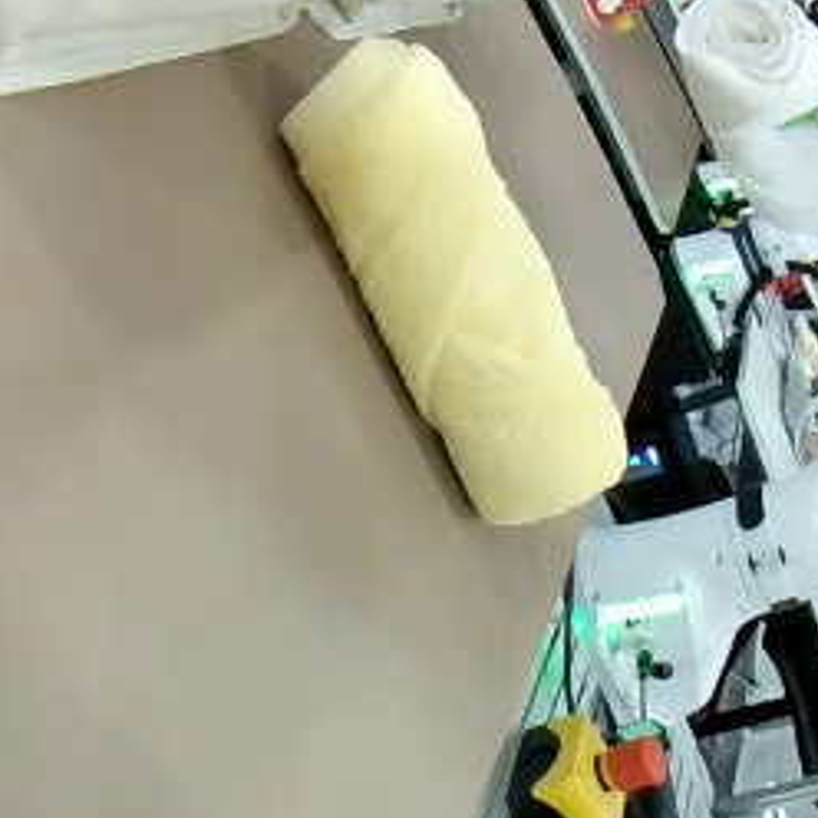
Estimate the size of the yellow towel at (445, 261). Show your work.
Real span ≈ 21.8 cm
Edge pixels: (344, 58), (570, 510)
Apparent span = √((570 - 344)² + (510 - 58)²) = 505 px
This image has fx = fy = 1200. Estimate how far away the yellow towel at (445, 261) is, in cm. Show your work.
Distance from the camera = focal length · real span / apparent span = 1200 · 21.8 / 505 = 51.8 cm
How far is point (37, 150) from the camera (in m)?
0.36
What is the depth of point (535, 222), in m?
0.79
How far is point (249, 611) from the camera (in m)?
0.38
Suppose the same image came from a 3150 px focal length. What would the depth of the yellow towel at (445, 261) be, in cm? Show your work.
Distance from the camera = focal length · real span / apparent span = 3150 · 21.8 / 505 = 136.0 cm
